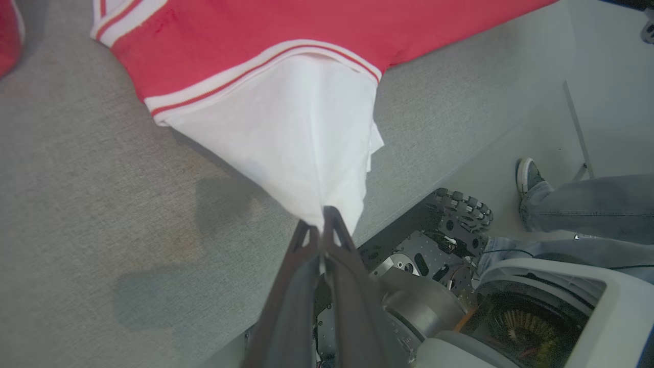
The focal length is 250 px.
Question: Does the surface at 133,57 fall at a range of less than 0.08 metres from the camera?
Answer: no

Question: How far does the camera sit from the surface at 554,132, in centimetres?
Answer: 101.2 centimetres

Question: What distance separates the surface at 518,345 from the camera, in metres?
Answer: 0.289 metres

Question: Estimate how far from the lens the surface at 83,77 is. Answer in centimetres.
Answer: 14.7 centimetres

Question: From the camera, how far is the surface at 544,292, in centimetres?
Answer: 26.6 centimetres

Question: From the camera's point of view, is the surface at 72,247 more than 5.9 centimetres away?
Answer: yes

